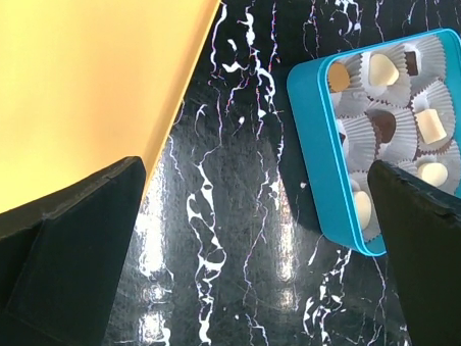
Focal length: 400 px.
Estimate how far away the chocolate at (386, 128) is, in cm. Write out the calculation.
True size ≈ 3.3 cm
Edges: (379, 111), (391, 140)
Size in pixels = √((391 − 379)² + (140 − 111)²) = 31 px
Depth = focal length × true size / size in pixels = 400 × 3.3 / 31 = 42.6 cm
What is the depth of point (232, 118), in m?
0.354
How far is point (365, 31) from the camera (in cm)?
42.6
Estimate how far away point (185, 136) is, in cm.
33.4
